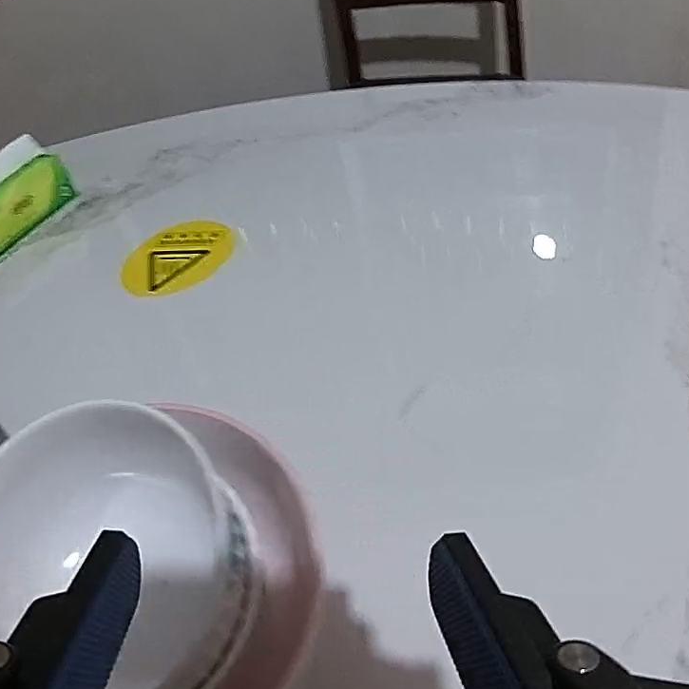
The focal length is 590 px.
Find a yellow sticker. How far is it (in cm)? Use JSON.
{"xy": [183, 252], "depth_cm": 45.6}
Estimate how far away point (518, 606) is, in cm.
8.7
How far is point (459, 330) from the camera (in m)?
0.33
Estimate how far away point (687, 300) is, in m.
0.30
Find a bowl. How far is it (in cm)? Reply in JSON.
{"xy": [93, 467], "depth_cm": 21.1}
